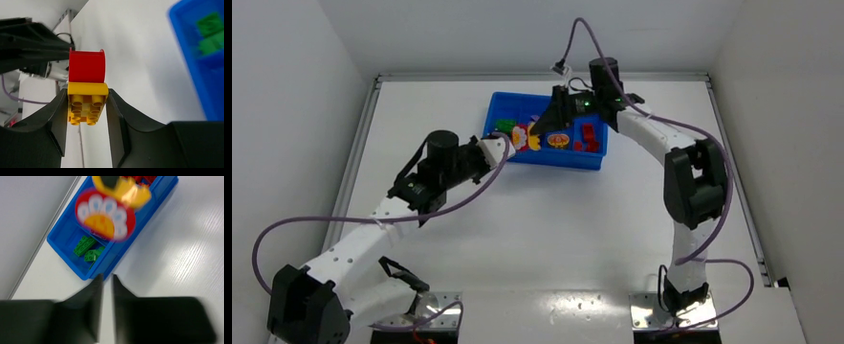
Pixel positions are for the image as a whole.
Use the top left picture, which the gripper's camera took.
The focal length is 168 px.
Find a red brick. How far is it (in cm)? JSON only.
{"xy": [87, 66], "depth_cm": 14.4}
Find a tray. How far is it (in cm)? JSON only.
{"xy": [190, 49], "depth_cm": 22.9}
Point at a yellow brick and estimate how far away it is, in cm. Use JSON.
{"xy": [87, 104], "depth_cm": 14.1}
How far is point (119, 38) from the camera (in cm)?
46.6
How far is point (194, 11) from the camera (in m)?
0.267
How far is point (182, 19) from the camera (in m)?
0.272
